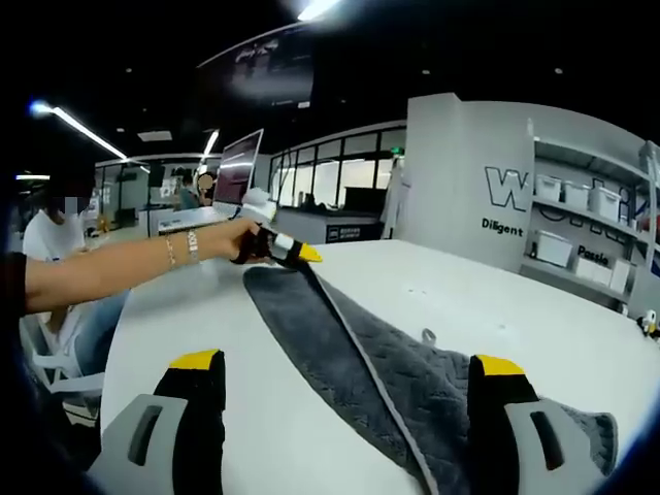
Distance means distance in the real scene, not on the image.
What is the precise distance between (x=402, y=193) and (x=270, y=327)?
263.3 centimetres

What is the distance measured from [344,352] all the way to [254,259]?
0.862 feet

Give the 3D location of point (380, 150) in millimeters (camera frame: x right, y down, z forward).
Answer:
(717, -2012, 3744)

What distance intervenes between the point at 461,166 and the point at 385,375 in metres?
2.744

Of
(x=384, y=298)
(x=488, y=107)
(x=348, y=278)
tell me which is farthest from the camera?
(x=488, y=107)

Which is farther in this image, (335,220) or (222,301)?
(335,220)

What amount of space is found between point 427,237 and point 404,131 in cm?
206.9

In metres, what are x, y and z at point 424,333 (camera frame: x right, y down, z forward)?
(0.128, 0.120, 0.308)

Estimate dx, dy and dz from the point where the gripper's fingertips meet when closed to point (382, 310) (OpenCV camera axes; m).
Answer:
(0.061, 0.043, 0.255)

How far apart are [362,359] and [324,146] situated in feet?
17.558

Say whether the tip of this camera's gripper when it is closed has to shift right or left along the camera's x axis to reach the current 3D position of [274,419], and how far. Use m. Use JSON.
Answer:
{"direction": "left", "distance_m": 0.073}

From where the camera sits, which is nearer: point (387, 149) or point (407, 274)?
point (407, 274)

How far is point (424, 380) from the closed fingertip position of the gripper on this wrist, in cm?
11.0

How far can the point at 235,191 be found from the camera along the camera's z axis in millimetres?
573

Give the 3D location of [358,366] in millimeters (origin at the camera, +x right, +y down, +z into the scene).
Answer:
(19, 126, 228)

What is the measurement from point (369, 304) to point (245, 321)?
0.223m

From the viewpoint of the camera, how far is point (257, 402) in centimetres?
16.7

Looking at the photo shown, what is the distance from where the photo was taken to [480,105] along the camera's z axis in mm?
1835

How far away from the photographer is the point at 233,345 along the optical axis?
0.244m

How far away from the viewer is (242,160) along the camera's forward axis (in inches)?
21.93

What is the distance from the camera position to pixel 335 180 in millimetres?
4675

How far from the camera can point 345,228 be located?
250.7 centimetres

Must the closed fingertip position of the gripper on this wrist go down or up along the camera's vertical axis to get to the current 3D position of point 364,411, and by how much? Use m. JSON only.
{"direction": "down", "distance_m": 0.088}

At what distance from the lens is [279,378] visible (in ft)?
0.675

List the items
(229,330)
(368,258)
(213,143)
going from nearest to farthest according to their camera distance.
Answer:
(229,330) → (368,258) → (213,143)

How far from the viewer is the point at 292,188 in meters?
5.806
